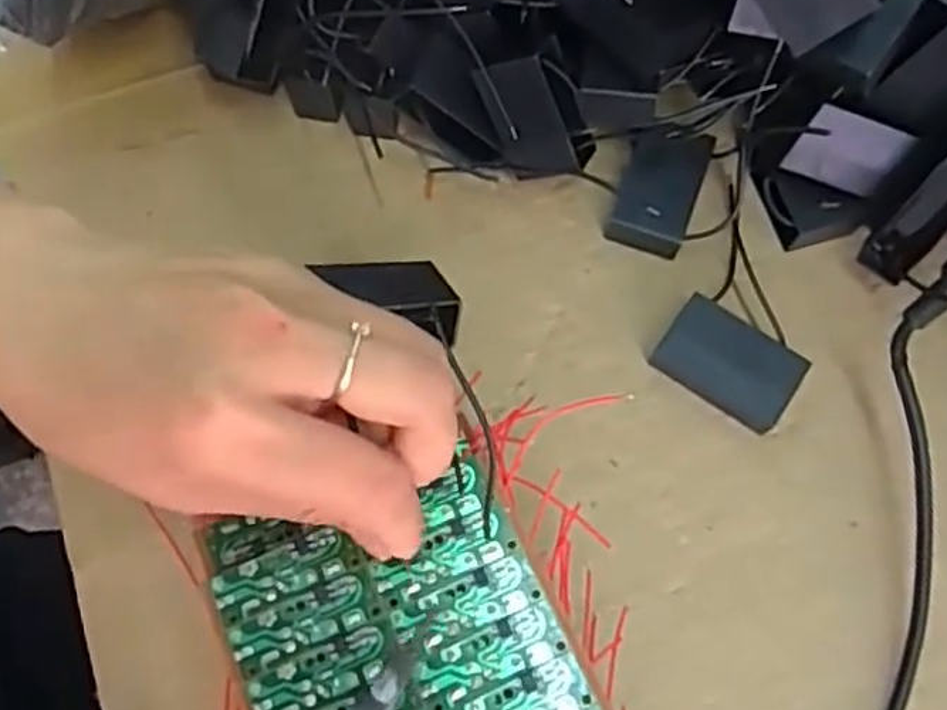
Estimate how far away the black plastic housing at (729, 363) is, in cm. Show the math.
Edges: (667, 327), (789, 403)
Actual span ≈ 5.2 cm
Span in the image = √((789 − 667)² + (403 − 327)²) = 144 px
Focal length ≈ 910 px
Distance from the camera = focal length × actual span ÷ span in the image = 910 × 5.2 ÷ 144 = 32.9 cm
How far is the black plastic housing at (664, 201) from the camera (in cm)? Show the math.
Edges: (678, 130), (638, 251)
Actual span ≈ 4.9 cm
Span in the image = √((678 − 638)² + (251 − 130)²) = 127 px
Distance from the camera = focal length × actual span ÷ span in the image = 910 × 4.9 ÷ 127 = 35.1 cm
